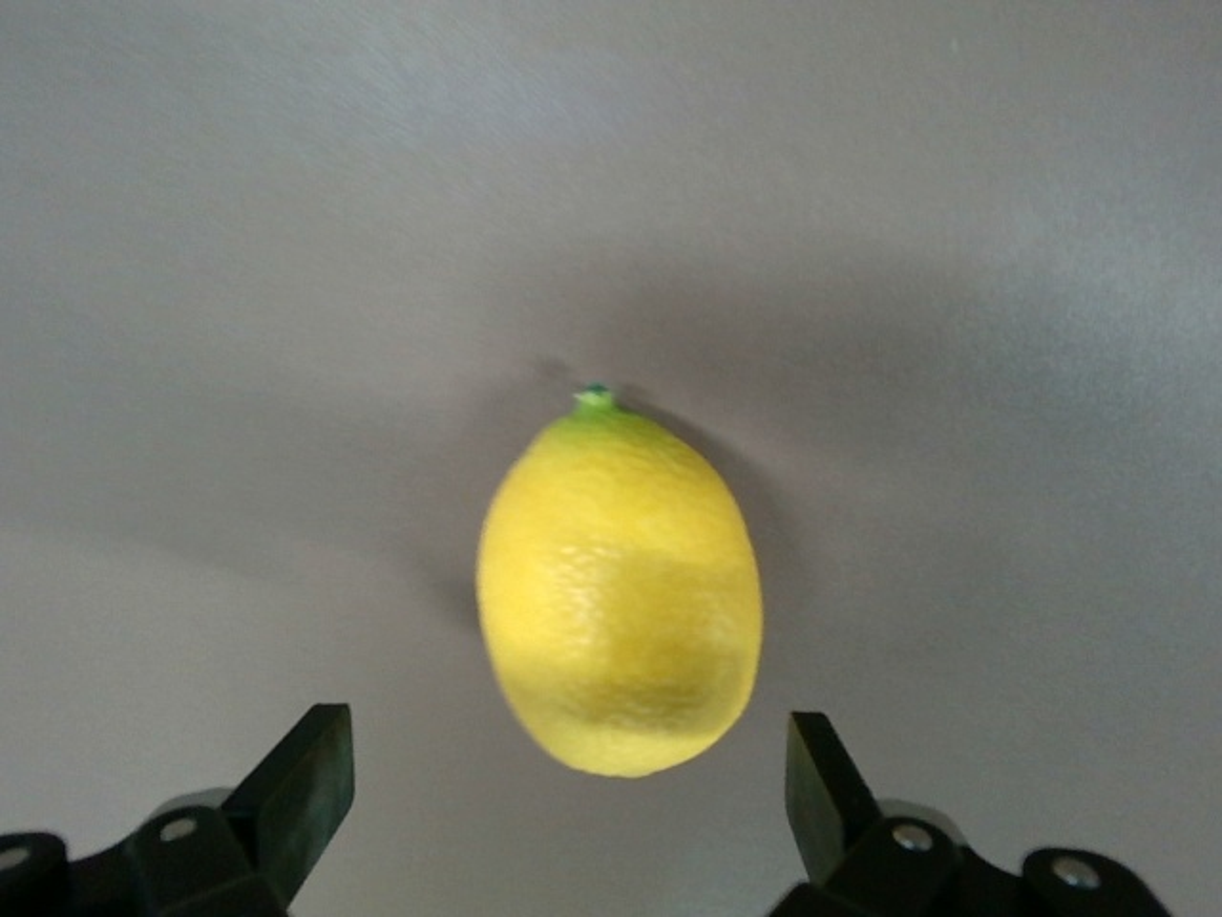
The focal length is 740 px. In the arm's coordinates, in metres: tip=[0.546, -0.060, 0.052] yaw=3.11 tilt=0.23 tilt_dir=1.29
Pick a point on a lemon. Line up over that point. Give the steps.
Lemon: pixel (619, 585)
Spot straight below the gripper: (570, 746)
Offset right in the image: about 0.012 m
Offset up in the image: about 0.040 m
Image right, in the arm's axes = (cos(yaw), sin(yaw)) = (cos(3.11), sin(3.11)) = (-1.000, 0.032)
Image up, in the arm's axes = (-sin(yaw), cos(yaw)) = (-0.032, -1.000)
Move = offset right * image right + offset up * image up = 0.012 * (-1.000, 0.032) + 0.040 * (-0.032, -1.000) = (-0.013, -0.040) m
Target = tip + move = (0.546, -0.060) + (-0.013, -0.040) = (0.533, -0.100) m
Length of the move = sqrt((-0.013)^2 + (-0.040)^2) = 0.042 m
Lined up before the move (within 0.02 m)? 0.042 >= 0.02, so no
